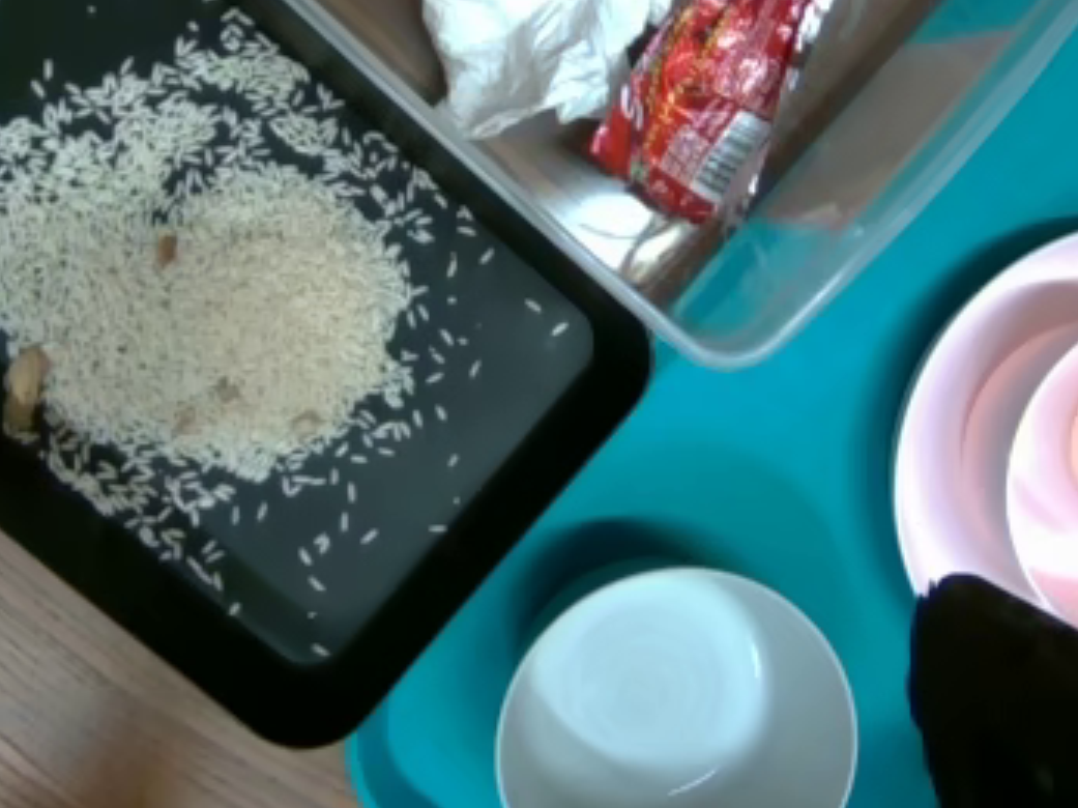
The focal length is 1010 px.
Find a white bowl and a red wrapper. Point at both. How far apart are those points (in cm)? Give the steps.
White bowl: pixel (675, 710), depth ≈ 37.1 cm
Red wrapper: pixel (685, 135), depth ≈ 34.5 cm
Gap across the image ≈ 20.9 cm
Depth gap = 37.1 - 34.5 = 2.6 cm
Distance = √(gap across the image² + depth gap²) = √(20.9² + 2.6²) = 21.1 cm
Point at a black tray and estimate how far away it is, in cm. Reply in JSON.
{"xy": [296, 688], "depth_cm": 36.0}
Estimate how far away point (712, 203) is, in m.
0.352
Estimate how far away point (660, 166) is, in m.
0.347
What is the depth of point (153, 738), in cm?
36.6
